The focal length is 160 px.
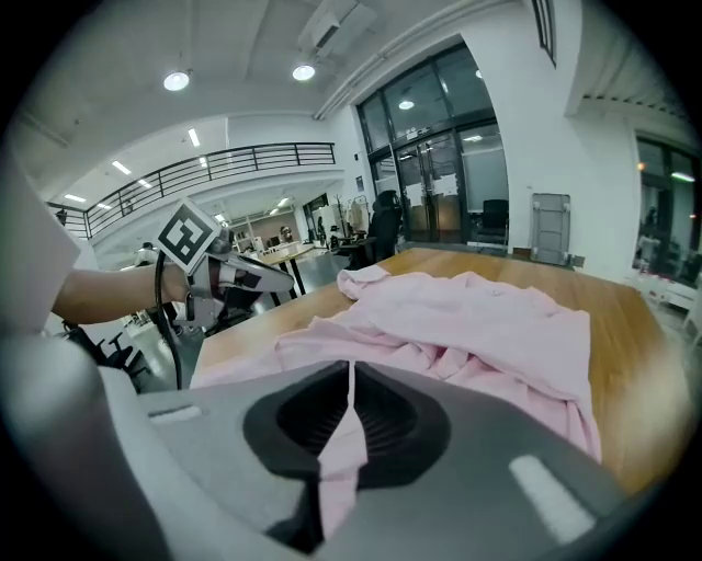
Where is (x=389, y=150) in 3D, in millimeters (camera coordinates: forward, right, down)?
(3689, 985, -3498)

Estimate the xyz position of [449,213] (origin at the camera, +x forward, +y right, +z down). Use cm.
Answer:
(333.8, 221.1, -157.2)

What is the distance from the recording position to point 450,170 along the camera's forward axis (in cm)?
288.3

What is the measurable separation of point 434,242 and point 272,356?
174.67 inches

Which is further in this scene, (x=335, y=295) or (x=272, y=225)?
(x=272, y=225)

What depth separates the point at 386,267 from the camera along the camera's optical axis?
0.665 m

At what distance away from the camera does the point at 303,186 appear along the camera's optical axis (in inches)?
194.33

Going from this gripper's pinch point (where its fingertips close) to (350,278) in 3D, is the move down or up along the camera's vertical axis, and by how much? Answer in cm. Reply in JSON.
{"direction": "up", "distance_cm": 6.1}

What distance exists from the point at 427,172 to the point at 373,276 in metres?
4.109

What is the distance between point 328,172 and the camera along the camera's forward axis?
4.708 metres

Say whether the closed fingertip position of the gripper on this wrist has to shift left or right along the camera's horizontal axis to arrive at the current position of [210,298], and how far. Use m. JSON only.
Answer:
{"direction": "left", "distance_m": 0.180}

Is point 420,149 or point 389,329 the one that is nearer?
point 389,329

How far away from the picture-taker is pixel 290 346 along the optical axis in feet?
1.016

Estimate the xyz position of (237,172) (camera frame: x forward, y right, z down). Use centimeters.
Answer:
(344.2, -311.8, -294.0)

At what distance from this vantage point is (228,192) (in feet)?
10.814

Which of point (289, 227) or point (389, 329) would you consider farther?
point (289, 227)

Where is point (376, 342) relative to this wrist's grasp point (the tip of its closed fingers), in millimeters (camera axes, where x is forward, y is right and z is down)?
(167, 48, 52)

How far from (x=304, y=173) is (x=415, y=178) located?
314.8 centimetres

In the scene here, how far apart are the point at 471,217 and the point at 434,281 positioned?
3.715 m

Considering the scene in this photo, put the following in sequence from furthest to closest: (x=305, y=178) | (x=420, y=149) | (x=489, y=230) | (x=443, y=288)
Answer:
(x=305, y=178) → (x=420, y=149) → (x=489, y=230) → (x=443, y=288)

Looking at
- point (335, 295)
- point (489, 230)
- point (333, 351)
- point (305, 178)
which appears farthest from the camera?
point (305, 178)

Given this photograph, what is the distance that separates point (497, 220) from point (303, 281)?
12.815 ft

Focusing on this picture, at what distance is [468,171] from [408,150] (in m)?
1.582

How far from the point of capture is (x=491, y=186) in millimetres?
2392

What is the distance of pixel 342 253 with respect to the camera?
239.3cm

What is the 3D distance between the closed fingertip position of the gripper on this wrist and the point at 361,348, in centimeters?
17.8

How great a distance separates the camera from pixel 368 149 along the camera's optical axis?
13.764 feet
